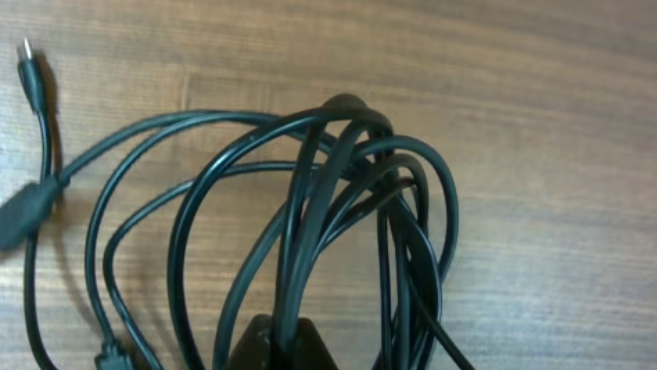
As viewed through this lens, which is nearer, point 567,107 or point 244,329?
point 244,329

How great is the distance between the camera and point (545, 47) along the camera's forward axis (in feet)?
0.84

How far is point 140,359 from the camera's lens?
0.17 m

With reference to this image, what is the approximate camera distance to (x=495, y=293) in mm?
228

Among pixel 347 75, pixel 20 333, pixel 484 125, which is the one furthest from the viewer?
pixel 484 125

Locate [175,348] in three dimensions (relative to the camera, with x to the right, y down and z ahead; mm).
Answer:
(-62, 66, 177)

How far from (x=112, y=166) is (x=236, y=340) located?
88 millimetres

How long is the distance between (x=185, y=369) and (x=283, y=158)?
0.10m

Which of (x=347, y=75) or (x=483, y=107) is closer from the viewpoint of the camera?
(x=347, y=75)

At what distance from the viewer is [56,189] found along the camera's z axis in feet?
0.54

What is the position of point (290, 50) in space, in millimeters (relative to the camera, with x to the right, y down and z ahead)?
(-18, -62, 207)

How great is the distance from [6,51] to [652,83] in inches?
13.20

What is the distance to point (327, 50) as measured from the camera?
21.3 cm

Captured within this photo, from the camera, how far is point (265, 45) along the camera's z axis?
0.20 metres

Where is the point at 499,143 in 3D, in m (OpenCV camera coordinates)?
(0.087, -0.021, 0.238)

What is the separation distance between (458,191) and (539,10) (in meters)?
0.12

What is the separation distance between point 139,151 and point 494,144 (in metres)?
0.17

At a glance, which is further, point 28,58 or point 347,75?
point 347,75

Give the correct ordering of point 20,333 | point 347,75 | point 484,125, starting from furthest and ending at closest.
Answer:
point 484,125 > point 347,75 > point 20,333

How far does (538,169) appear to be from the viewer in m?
0.24

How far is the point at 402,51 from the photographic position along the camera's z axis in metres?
0.23

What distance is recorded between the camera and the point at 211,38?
0.20m

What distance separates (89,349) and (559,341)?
0.722ft
